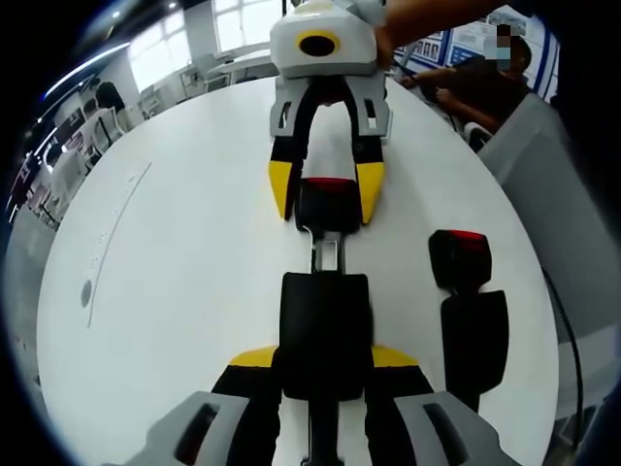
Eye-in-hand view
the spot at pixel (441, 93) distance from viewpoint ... 22 in
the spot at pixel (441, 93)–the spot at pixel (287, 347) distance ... 39 in
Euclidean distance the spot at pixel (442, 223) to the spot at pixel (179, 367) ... 10 in
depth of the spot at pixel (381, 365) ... 3 in
